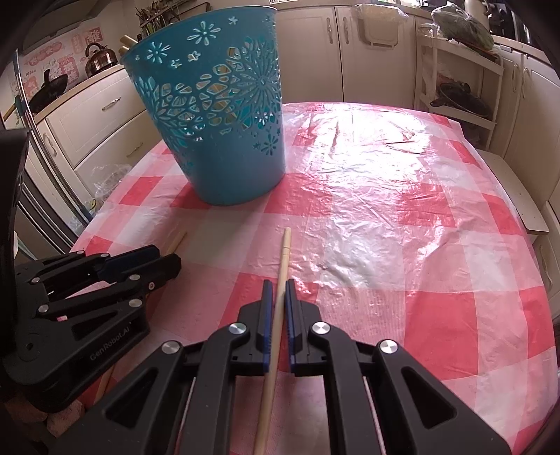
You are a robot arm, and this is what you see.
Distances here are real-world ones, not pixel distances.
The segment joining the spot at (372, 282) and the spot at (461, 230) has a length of 9.7 centimeters.
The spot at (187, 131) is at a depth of 12.8 centimeters.
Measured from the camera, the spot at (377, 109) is 28.8 centimeters away.
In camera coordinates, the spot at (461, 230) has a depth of 13.0 centimeters.
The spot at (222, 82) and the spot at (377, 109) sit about 29.3 centimeters from each other.
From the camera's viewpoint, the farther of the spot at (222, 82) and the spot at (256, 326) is the spot at (222, 82).
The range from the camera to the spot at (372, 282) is 12.3 centimeters.
